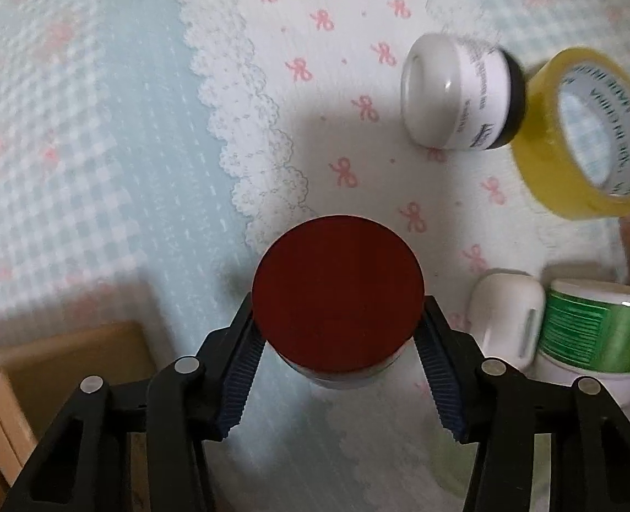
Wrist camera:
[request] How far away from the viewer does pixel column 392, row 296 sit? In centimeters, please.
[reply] Around 9.0 centimeters.
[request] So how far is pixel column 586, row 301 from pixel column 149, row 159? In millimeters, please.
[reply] Close to 234 millimeters.
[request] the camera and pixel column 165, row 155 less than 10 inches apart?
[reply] yes
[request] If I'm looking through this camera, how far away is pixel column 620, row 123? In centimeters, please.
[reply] Pixel column 620, row 123 sits about 13.4 centimeters away.
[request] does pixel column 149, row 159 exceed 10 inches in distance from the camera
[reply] no
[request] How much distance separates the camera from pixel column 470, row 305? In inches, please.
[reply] Maybe 5.9 inches.
